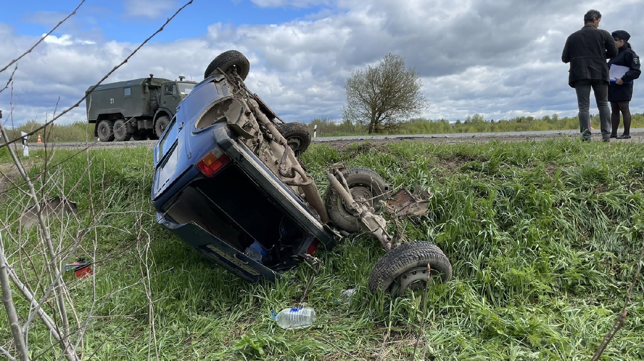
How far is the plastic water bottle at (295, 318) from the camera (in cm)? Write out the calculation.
Edges: (274, 319), (315, 316)
Real size ≈ 31.3 cm
Size in pixels = √((315 - 274)² + (319 - 316)²) = 41 px
Focal length ≈ 410 px
Distance from the camera = focal length · real size / size in pixels = 410 · 31.3 / 41 = 313.0 cm
